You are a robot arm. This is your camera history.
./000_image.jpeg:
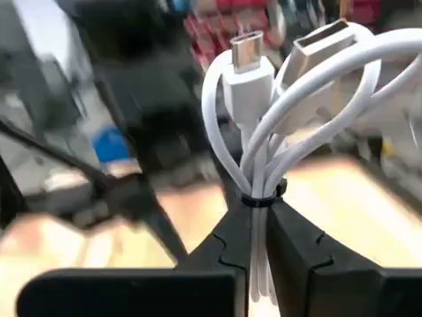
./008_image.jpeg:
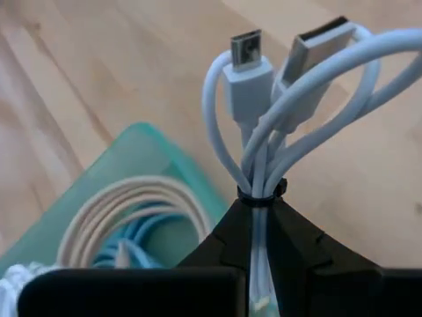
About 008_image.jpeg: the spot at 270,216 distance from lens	8.6 centimetres.
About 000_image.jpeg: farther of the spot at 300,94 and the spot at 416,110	The spot at 416,110.
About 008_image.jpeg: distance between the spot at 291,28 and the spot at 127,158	18.7 centimetres.
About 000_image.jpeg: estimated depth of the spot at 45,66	318.2 centimetres.
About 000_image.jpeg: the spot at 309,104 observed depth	8.4 centimetres.
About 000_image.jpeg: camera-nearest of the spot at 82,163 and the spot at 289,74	The spot at 289,74.
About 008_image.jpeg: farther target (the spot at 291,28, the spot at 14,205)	The spot at 14,205.
